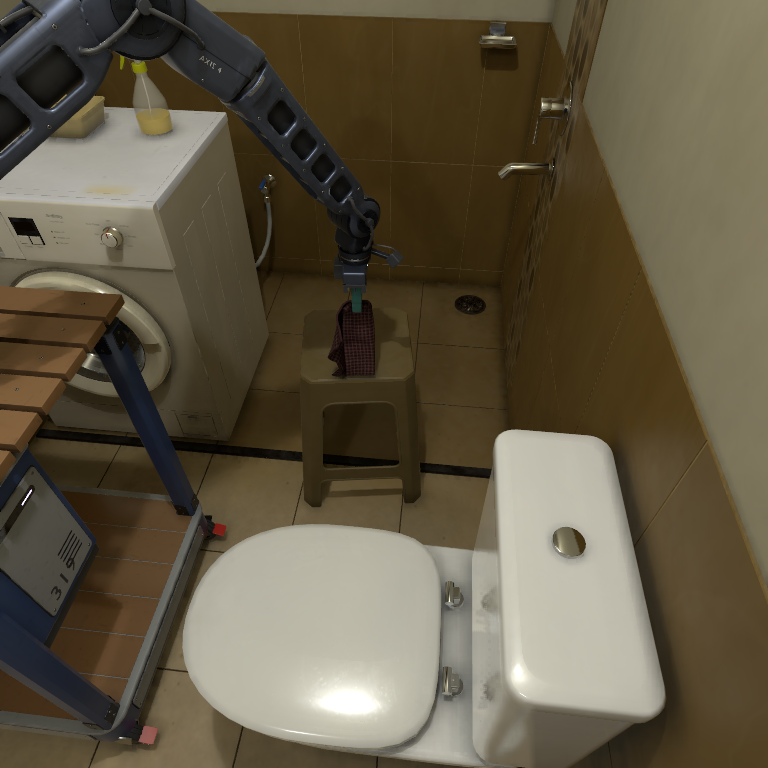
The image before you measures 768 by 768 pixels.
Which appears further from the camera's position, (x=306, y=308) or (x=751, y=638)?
(x=306, y=308)

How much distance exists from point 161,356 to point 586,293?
3.563 ft

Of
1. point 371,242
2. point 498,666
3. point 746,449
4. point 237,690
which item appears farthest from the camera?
point 371,242

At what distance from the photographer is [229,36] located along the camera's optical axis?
70.3 centimetres

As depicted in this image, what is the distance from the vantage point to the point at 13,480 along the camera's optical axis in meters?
0.819

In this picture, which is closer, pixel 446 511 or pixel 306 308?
pixel 446 511

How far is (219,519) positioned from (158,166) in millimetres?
971

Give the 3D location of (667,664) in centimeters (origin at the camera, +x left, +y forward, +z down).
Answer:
(-32.2, 63.0, 31.9)

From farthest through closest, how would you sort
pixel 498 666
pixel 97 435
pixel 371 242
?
pixel 97 435
pixel 371 242
pixel 498 666

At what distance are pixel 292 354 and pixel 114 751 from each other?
4.302ft

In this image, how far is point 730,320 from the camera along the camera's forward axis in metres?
0.562

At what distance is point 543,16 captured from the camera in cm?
170.1

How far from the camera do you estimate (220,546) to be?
157.1 centimetres

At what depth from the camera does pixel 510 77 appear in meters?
1.829

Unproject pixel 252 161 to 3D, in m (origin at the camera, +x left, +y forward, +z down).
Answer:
(0.506, 2.133, -0.856)

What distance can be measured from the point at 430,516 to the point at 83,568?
929 millimetres

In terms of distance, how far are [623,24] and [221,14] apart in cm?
135.7

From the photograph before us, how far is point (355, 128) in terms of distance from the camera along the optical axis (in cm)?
200.1

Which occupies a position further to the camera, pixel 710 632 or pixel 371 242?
pixel 371 242

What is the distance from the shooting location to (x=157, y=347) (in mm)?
1475

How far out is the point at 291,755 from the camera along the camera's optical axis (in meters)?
1.226

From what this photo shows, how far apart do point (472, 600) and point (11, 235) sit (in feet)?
4.295

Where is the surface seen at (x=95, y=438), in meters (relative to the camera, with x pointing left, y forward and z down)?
(0.953, 1.831, 0.180)
